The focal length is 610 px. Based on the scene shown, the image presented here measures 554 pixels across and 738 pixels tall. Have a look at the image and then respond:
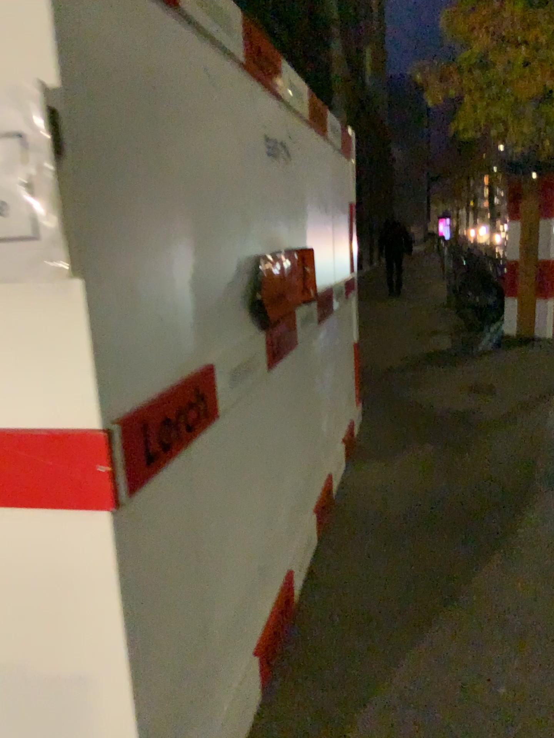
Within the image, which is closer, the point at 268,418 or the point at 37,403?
the point at 37,403

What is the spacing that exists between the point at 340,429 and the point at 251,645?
2.75 m

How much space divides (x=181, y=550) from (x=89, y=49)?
107cm

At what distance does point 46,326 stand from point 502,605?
82.9 inches

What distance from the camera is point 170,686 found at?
4.72ft

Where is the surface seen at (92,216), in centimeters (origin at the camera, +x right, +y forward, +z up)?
(-31, 104, 25)

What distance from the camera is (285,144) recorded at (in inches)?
96.9

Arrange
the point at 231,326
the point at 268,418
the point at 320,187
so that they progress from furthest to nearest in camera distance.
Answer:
the point at 320,187 → the point at 268,418 → the point at 231,326

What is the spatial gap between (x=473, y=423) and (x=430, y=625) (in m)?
2.52

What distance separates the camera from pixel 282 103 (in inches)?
96.2

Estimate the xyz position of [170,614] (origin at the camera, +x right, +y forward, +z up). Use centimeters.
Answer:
(-25, 142, -59)

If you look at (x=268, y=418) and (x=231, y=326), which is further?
(x=268, y=418)

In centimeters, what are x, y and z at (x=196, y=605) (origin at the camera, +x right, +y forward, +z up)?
(-20, 151, -61)

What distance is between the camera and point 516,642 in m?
2.17

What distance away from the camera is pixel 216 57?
1690mm

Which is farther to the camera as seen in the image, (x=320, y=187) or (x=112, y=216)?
(x=320, y=187)

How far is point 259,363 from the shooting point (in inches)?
82.9

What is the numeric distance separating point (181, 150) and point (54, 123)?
484 millimetres

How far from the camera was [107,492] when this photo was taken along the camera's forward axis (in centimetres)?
112

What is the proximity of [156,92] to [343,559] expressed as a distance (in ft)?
7.07

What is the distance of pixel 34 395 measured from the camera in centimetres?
111

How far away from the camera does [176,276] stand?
1388 mm

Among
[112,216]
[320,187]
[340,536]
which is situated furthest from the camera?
[320,187]
